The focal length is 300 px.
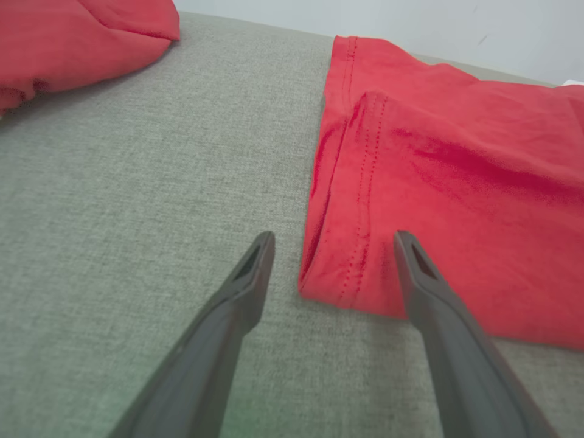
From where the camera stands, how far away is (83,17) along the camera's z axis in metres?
0.18

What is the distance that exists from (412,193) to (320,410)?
0.10 metres

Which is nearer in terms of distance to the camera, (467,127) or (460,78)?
(467,127)

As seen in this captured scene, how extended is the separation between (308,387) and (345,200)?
0.08 meters

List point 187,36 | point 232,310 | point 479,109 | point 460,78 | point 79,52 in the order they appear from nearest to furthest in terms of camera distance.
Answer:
point 232,310
point 79,52
point 479,109
point 460,78
point 187,36

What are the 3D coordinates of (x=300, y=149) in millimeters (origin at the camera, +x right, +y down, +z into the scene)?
(5, -38, 165)

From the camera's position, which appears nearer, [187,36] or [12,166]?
[12,166]

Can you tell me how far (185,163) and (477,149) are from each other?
151mm

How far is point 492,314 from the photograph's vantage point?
0.11 meters

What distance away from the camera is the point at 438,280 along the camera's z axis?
0.261 feet

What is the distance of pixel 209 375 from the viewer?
0.210 feet

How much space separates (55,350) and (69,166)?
87 millimetres

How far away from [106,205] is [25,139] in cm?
6.9

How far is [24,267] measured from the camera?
120 mm

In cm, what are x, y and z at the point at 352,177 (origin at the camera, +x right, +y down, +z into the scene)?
(2.9, -2.0, 14.1)

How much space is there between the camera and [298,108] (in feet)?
0.63

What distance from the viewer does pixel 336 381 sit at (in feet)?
0.32

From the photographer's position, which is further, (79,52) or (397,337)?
(79,52)

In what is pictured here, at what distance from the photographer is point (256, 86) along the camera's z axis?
20.7 centimetres

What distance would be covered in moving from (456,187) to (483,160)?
2.2cm

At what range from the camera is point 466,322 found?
65 mm

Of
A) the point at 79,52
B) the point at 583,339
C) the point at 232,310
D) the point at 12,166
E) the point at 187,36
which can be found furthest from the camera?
the point at 187,36

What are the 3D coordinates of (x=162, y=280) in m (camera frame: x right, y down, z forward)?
(-0.049, 0.023, 0.117)
